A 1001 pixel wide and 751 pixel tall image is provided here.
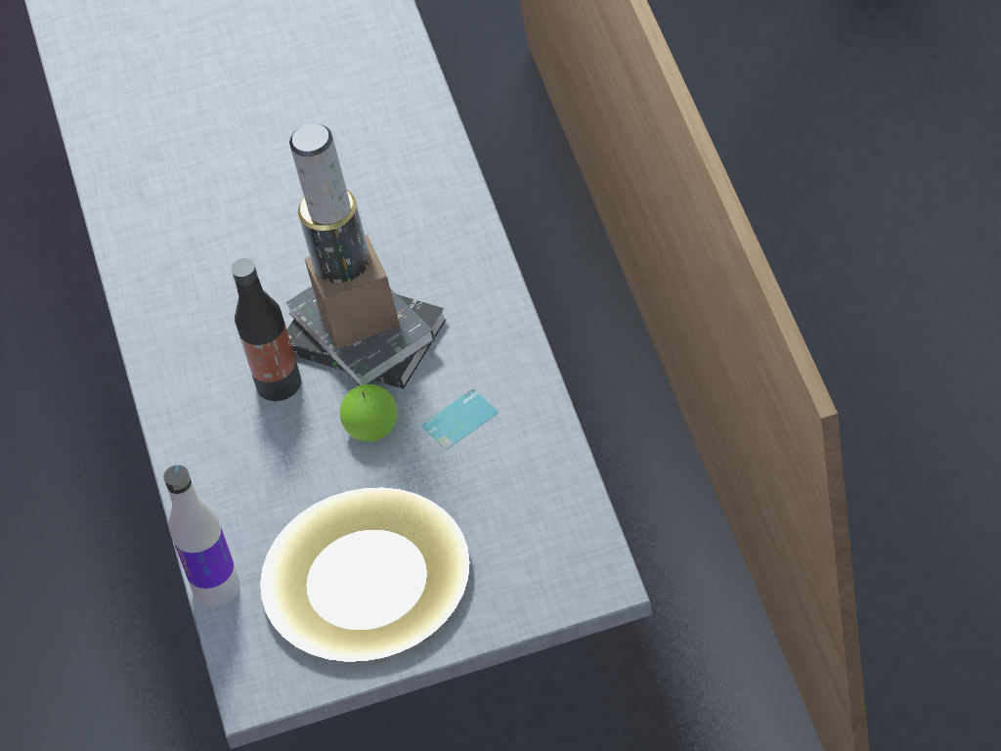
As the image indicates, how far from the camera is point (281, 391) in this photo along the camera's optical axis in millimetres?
4124

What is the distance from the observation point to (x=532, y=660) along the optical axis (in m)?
4.678

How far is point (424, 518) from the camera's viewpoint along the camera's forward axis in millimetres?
3969

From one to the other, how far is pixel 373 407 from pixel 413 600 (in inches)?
10.61

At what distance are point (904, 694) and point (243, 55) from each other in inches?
51.33

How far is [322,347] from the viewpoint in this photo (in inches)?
163.47

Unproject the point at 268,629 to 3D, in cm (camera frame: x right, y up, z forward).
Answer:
(-28.3, -30.9, 391.4)

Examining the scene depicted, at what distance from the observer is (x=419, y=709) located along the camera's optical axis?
4.652 meters

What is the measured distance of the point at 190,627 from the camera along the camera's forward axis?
4801 mm

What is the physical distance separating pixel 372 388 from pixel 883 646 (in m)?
0.980

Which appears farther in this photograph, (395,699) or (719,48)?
(719,48)

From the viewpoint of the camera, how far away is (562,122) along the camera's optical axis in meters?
5.310

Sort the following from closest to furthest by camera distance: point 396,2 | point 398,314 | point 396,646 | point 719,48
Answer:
point 396,646, point 398,314, point 396,2, point 719,48

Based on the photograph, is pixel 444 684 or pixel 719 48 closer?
pixel 444 684

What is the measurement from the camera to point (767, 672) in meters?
4.609

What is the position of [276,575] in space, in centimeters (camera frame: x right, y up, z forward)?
(-27.6, -24.6, 394.5)

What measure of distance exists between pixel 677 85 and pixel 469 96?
1.412 metres
